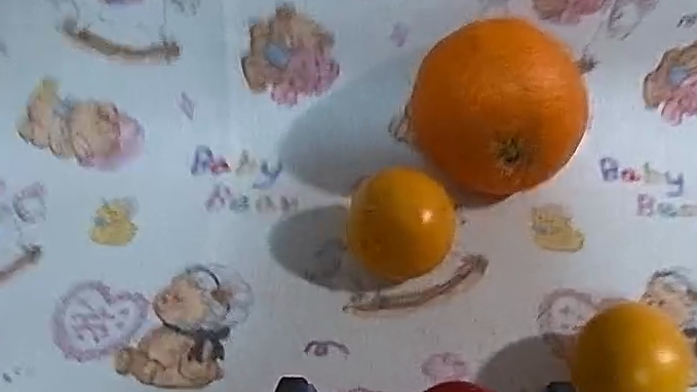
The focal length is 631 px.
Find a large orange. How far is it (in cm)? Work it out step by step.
Pixel: (497, 105)
Edges: (438, 41), (558, 171)
Size in the image = √((558 - 438)² + (171 - 41)²) = 177 px
True size ≈ 4.9 cm
Depth = focal length × true size / size in the image = 631 × 4.9 / 177 = 17.5 cm
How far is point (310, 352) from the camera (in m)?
0.15
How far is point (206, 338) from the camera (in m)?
0.15
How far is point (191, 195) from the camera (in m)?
0.18
